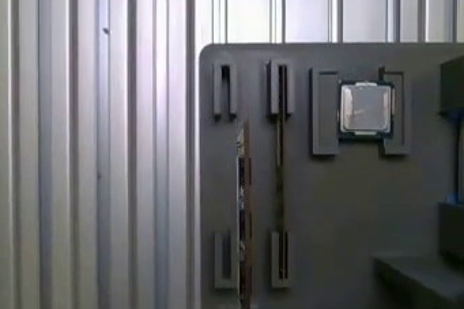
What width must the gripper clear to close on the square silver processor? Tell me briefly.

3.3 centimetres wide.

Depth of the square silver processor from the viewer? Answer in a sentence.

It's about 34.5 centimetres away.

